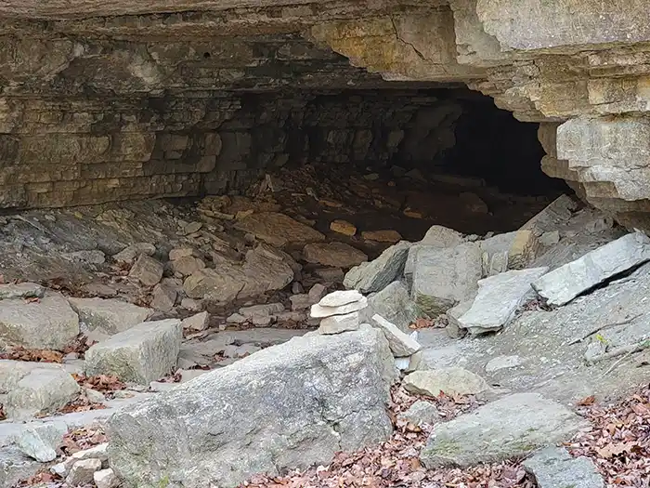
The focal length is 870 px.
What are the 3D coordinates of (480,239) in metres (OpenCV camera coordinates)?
(2.11, -0.06, 11.75)

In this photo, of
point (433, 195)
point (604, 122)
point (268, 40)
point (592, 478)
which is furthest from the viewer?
point (433, 195)

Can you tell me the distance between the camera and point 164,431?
227 inches

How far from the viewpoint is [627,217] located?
9422mm

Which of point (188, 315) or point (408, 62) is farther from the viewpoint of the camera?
point (188, 315)

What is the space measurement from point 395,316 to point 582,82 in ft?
10.9

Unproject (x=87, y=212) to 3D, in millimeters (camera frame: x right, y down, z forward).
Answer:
(-4038, -537, 14750)

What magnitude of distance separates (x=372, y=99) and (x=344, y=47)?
9342mm

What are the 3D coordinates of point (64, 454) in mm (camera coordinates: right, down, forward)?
(-2165, 1744, 7203)

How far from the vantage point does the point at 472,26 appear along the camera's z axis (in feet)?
28.5

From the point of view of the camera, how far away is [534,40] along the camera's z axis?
7.69 meters

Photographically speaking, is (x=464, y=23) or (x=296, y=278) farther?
(x=296, y=278)

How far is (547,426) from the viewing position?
568 cm

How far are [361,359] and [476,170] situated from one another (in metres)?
17.0

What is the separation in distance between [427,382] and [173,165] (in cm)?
1034

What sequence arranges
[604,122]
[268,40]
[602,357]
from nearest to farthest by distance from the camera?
[602,357] < [604,122] < [268,40]

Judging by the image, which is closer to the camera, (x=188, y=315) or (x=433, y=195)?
(x=188, y=315)

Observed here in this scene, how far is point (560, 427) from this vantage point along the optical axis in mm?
5633

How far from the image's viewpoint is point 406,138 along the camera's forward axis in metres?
21.7

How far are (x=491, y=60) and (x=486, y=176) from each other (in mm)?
13745

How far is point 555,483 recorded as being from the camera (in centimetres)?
488

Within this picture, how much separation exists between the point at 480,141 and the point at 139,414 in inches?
736

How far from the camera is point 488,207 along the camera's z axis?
1877 cm
